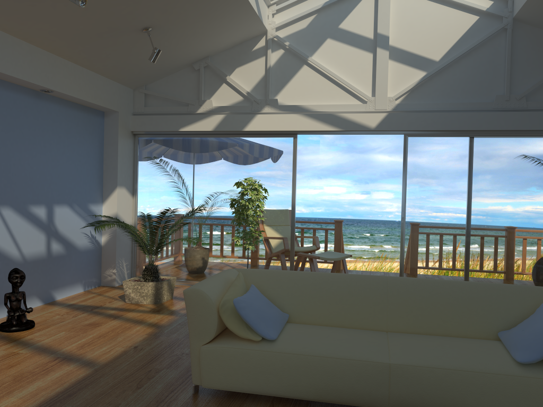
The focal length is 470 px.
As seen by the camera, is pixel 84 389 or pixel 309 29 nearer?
pixel 84 389

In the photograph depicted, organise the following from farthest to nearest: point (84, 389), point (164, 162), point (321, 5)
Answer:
point (164, 162), point (321, 5), point (84, 389)

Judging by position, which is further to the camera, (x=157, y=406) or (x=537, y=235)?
(x=537, y=235)

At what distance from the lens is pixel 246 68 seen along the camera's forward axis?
594 centimetres

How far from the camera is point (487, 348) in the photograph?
2.72m

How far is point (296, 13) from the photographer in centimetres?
580

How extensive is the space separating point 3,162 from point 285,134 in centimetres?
308

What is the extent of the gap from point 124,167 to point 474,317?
4.56 metres

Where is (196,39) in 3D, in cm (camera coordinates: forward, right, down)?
(542, -86, -189)

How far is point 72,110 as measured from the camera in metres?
5.31

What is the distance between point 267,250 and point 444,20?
135 inches

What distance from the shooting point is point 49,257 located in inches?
197

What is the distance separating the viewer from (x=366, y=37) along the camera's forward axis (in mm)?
5621

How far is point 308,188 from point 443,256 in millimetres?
6939

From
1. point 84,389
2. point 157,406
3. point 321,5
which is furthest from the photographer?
point 321,5

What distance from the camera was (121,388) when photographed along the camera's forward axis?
290 centimetres

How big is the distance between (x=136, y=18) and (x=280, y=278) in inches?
115

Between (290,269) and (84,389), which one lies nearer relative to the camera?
(84,389)

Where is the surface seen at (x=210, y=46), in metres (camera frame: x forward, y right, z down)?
(5.73, -0.74, -1.91)

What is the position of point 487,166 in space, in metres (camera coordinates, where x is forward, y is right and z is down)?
(5.33, 2.45, -0.42)

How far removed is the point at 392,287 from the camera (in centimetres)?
323

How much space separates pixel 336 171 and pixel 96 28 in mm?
8457

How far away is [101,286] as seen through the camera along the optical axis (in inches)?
233
